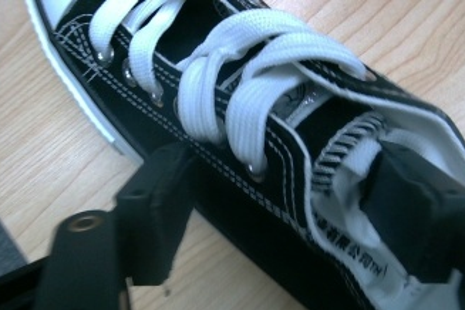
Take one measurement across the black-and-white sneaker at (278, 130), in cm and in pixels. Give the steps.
Physical size: about 7.3 cm
Opposite edges: (207, 216), (346, 50)
Apparent size = sqrt((346 - 207)^2 + (216 - 50)^2) = 217 px
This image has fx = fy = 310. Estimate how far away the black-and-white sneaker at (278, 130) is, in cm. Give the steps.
Distance from the camera = focal length * physical size / apparent size = 310 * 7.3 / 217 = 10.4 cm
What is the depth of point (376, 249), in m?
0.101
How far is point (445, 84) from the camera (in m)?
0.152
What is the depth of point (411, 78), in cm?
15.3
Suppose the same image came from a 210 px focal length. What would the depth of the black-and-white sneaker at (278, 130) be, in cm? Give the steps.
Distance from the camera = focal length * physical size / apparent size = 210 * 7.3 / 217 = 7.1 cm
